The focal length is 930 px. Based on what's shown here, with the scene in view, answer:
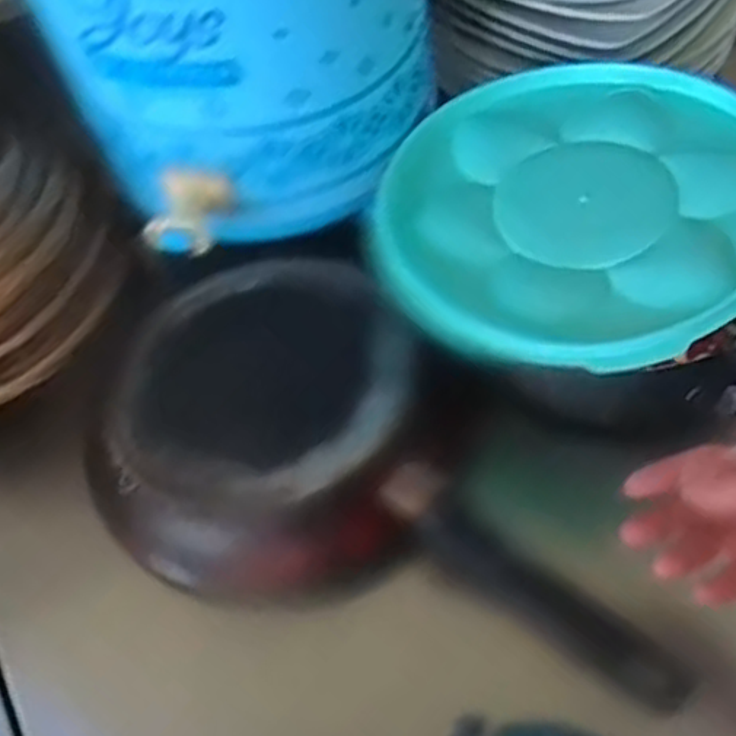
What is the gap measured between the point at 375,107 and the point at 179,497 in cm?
26.1

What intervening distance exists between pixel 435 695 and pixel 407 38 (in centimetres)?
43.5

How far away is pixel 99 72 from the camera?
1.819ft

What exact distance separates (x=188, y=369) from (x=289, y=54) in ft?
0.663

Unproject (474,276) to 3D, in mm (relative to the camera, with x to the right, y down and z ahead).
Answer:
(62, -52, 526)

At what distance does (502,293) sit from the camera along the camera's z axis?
516mm

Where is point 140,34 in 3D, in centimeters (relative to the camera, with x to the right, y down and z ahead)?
(-11.7, -17.6, 50.9)

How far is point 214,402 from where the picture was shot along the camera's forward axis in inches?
22.81

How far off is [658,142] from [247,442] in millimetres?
316

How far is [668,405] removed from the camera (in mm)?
556

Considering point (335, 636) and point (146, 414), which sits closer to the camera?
point (146, 414)

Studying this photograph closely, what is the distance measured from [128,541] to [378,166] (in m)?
0.279

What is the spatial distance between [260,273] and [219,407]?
0.360 feet

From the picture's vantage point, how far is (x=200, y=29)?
1.612 ft

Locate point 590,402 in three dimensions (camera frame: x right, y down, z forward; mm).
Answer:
(139, 22, 562)

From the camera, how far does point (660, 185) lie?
1.823ft

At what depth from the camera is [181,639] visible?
0.670 meters

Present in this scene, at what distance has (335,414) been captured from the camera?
1.827ft

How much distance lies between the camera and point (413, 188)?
0.578 m
